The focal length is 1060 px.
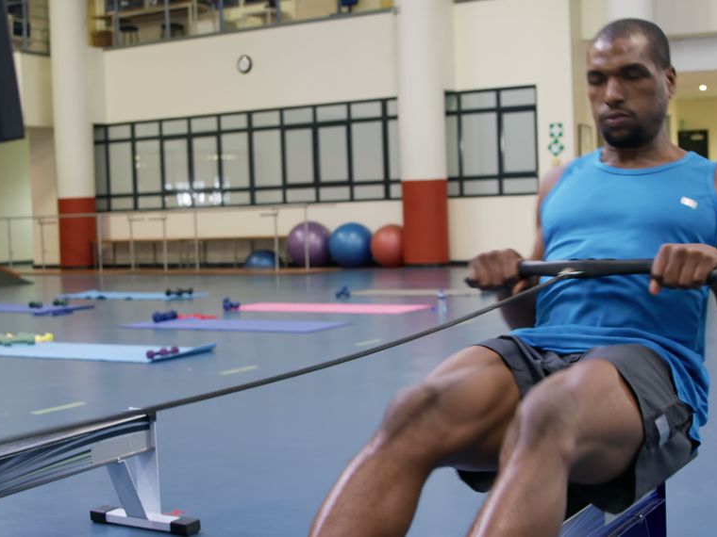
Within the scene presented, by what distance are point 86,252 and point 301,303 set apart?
896 cm

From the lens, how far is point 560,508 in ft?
4.73

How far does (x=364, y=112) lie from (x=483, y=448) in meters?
13.5

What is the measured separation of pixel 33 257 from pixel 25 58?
4.12m

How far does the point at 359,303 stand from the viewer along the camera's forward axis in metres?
8.51

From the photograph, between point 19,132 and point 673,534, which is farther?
point 673,534

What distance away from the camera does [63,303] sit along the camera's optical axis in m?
8.99

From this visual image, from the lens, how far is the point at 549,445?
1466mm

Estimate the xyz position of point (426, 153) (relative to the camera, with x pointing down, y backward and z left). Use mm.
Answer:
(-1510, -13923, -893)

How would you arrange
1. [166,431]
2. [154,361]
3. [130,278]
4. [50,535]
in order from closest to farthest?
[50,535], [166,431], [154,361], [130,278]

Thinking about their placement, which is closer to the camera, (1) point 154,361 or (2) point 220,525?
(2) point 220,525

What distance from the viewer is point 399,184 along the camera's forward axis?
48.6 ft

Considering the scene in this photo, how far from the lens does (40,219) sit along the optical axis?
16.4m

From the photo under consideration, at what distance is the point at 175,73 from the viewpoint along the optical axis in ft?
53.3

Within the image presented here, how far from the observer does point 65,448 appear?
6.85ft

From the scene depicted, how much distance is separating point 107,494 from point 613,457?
1625 mm

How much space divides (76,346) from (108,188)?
11.3 m

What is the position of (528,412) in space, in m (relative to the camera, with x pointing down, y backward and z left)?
(0.20, -1.51, -0.24)

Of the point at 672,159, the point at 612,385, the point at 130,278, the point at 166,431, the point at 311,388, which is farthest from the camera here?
the point at 130,278

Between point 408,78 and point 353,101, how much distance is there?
130 cm

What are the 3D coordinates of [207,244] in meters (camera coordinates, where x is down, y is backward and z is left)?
(-0.37, -16.32, 2.32)

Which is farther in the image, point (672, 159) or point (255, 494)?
point (255, 494)

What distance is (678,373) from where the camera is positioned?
1.86 m
